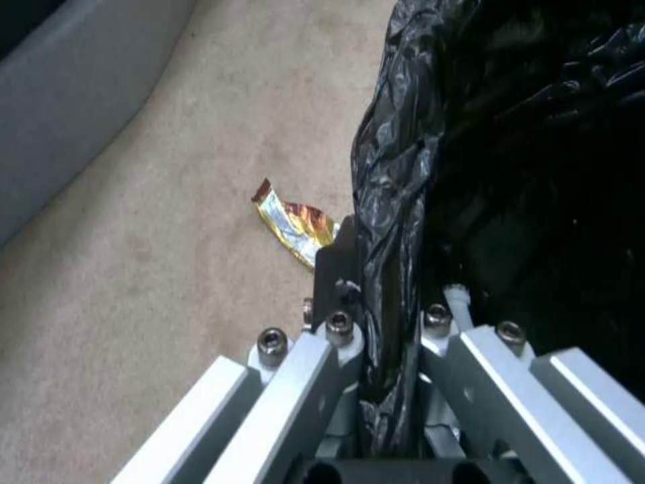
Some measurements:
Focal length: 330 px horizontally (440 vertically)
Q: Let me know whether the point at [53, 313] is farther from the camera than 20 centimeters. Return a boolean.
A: true
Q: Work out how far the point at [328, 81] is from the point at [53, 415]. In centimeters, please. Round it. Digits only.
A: 63
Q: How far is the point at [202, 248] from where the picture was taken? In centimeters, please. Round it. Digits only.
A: 50
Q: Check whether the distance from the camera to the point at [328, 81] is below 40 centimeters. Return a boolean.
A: false
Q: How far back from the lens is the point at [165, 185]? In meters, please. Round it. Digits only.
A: 0.57
